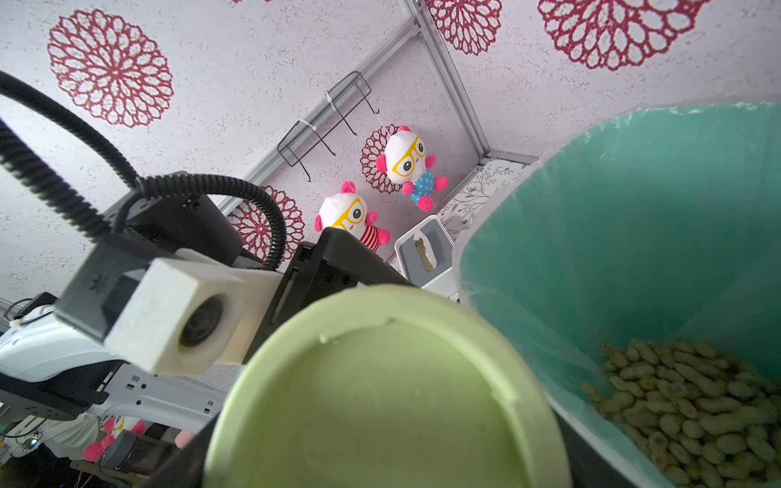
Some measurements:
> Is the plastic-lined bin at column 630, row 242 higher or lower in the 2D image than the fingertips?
higher
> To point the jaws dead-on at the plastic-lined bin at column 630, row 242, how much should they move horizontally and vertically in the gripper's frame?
right: 23.6 cm and down: 3.5 cm
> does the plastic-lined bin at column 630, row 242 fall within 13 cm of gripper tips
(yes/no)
no
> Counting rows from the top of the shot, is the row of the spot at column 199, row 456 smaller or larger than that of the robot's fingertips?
larger
